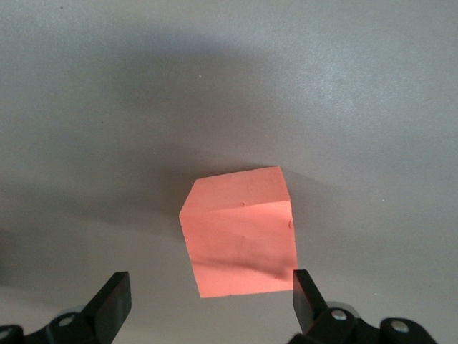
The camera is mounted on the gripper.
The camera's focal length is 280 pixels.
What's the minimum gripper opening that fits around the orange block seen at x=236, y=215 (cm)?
6.1
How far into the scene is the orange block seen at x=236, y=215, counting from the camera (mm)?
151
